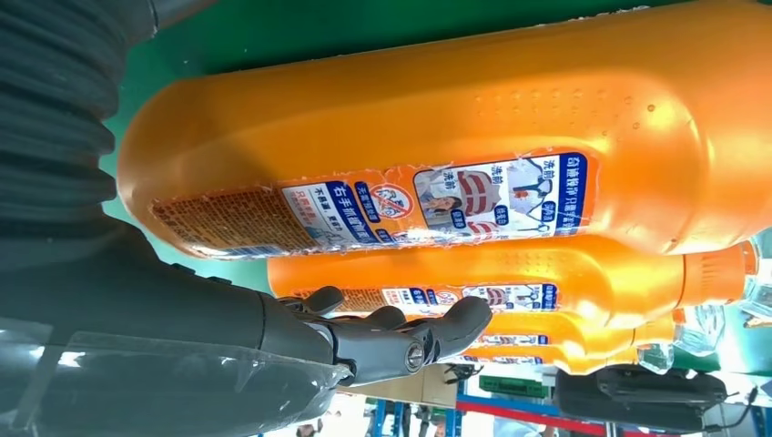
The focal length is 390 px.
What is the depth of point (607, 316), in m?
0.208
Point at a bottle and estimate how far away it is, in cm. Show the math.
Pixel: (580, 275)
Edges: (267, 266), (750, 288)
Span in the image = √((750 - 267)² + (288 - 266)²) = 484 px
Physical span ≈ 26.6 cm
Depth = focal length · physical span / span in the image = 390 · 26.6 / 484 = 21.4 cm
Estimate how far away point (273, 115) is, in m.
0.141
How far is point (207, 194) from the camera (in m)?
0.157
